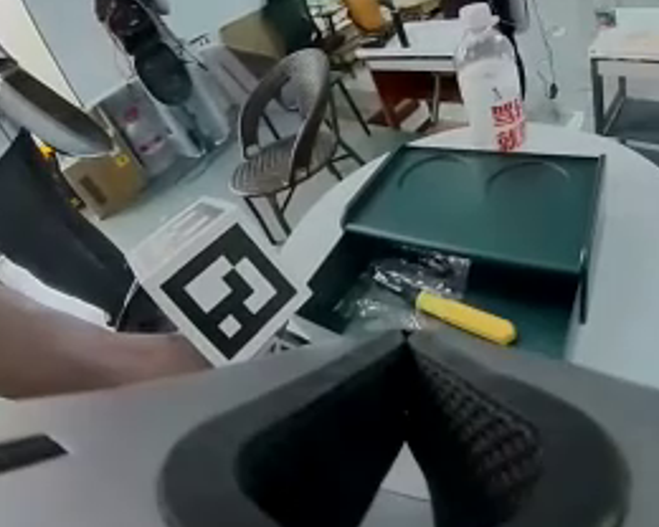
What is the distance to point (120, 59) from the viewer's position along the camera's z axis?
2.803 m

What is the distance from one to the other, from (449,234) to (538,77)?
8.530 ft

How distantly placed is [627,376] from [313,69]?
127.9cm

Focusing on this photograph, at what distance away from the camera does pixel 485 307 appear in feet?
1.108

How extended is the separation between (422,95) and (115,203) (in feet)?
8.249

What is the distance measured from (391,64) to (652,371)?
167.4cm

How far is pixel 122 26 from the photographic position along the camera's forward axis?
228.5 centimetres

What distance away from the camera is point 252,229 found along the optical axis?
0.702ft

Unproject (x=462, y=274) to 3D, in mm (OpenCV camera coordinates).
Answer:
(128, 15, 366)

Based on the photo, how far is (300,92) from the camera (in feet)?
4.444

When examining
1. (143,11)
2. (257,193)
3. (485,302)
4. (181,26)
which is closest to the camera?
(485,302)

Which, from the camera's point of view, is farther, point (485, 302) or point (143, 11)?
point (143, 11)

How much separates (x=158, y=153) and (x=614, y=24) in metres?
3.237

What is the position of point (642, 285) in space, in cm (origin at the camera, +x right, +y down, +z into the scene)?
(27.2, 3.7, 27.9)

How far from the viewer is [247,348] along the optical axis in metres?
0.208

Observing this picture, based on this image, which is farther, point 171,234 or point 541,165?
point 541,165

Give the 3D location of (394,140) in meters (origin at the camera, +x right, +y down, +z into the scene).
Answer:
(0.343, -0.664, 1.996)

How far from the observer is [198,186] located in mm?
2656

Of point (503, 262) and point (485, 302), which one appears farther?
point (485, 302)

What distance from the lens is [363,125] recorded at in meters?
2.194

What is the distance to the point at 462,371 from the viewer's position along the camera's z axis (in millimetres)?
92

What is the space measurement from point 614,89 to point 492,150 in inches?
51.46

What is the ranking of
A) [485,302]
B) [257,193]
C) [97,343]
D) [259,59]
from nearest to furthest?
[97,343] < [485,302] < [257,193] < [259,59]
